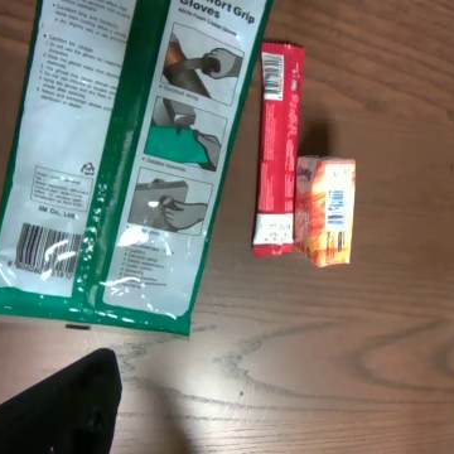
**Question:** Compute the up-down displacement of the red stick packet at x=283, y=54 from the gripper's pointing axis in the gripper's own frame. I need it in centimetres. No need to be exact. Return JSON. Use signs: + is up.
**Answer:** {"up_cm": 5}

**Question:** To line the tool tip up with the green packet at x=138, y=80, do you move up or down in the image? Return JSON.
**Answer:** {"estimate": "up"}

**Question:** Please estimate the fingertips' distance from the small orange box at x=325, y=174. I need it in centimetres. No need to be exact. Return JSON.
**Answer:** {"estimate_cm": 19}

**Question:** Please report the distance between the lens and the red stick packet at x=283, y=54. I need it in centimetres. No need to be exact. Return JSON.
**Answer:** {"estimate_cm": 29}

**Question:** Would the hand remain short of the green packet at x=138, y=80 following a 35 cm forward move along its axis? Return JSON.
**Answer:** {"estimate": false}

